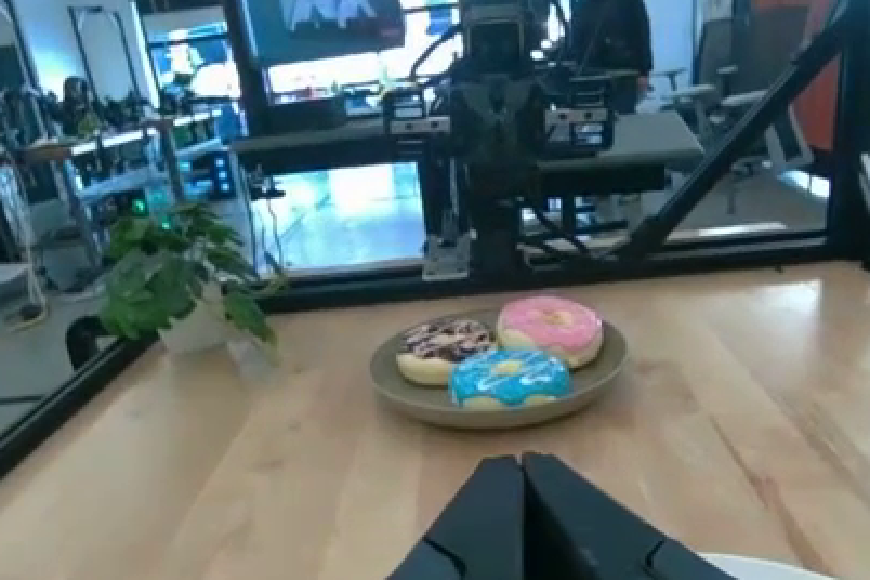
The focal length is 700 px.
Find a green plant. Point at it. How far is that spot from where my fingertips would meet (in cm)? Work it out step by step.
Where the fingertips would meet: at (509, 471), depth ~ 11.0 cm
Green plant: at (176, 254), depth ~ 61.3 cm
Forward = object depth - fingertip depth = 61.3 - 11.0 = 50.3 cm
Right of the fingertips ~ -24.5 cm
Down from the fingertips ~ -10.2 cm
Straight-line distance = sqrt(forward**2 + right**2 + down**2) = sqrt(50.3**2 + (-24.5)**2 + (-10.2)**2) = 56.9 cm
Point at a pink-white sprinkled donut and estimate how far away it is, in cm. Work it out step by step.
Pixel: (548, 323)
Opposite edges: (501, 312), (599, 344)
Apparent size = sqrt((599 - 501)**2 + (344 - 312)**2) = 103 px
Physical size ~ 7.9 cm
Depth = focal length * physical size / apparent size = 700 * 7.9 / 103 = 53.7 cm
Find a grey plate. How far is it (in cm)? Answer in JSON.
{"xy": [423, 403], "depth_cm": 48.8}
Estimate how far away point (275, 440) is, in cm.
47.4
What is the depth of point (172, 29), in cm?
390.2
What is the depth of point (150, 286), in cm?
59.3
